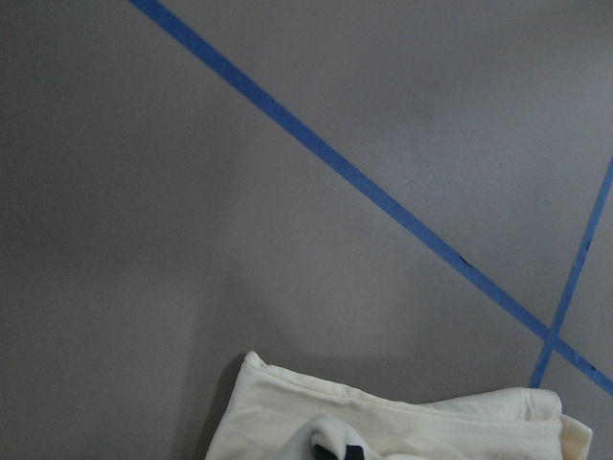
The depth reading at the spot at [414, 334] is 0.276 m.
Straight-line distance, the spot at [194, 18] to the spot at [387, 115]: 0.124 m.
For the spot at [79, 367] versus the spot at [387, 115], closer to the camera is the spot at [79, 367].
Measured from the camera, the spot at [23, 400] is 0.192 m away.
